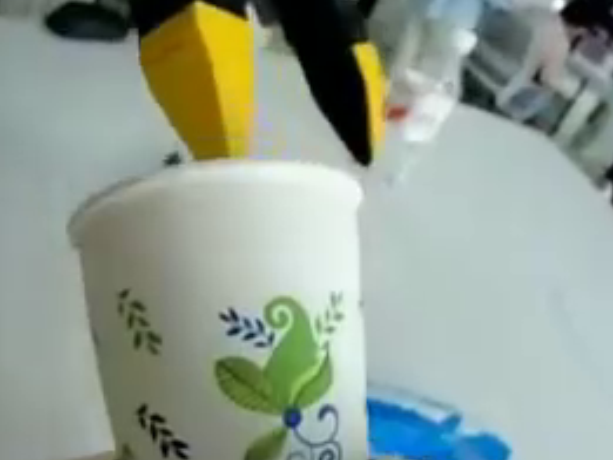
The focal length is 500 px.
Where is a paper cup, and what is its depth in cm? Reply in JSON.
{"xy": [221, 266], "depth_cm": 8.5}
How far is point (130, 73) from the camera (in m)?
0.471
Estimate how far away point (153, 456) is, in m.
0.085
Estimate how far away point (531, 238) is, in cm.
54.3
